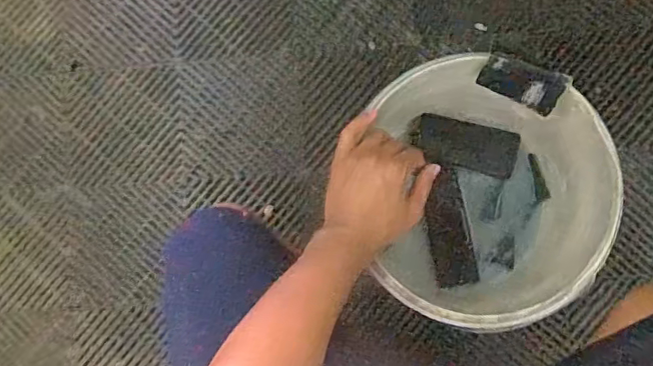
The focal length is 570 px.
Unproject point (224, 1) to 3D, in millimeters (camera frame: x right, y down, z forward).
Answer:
(-175, -312, 977)

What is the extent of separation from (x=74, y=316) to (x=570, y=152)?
0.790 m

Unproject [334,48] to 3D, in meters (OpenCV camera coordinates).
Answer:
(0.013, -0.226, 0.952)

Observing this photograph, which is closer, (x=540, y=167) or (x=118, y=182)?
(x=540, y=167)

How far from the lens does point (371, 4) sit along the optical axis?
3.140 feet

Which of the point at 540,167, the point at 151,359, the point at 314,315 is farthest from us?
the point at 151,359

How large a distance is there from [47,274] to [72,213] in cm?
10.8

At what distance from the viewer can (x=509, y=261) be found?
0.790 meters

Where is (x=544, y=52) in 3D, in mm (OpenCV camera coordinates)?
(356, -214, 925)

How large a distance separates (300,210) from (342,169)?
344 millimetres

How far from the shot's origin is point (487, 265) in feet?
2.596

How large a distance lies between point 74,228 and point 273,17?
1.609 feet

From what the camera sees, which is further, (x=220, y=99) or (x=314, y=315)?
(x=220, y=99)

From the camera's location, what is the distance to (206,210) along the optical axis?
946 millimetres

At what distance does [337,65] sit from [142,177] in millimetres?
377

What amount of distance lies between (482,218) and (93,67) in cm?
69.8

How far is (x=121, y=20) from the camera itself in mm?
989

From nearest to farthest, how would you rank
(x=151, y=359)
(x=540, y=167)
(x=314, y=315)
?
(x=314, y=315)
(x=540, y=167)
(x=151, y=359)

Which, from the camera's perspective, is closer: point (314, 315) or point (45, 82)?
point (314, 315)

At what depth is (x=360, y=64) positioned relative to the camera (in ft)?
3.120

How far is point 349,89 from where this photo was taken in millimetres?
953

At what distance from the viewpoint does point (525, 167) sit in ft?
2.626

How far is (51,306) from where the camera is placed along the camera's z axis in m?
0.941
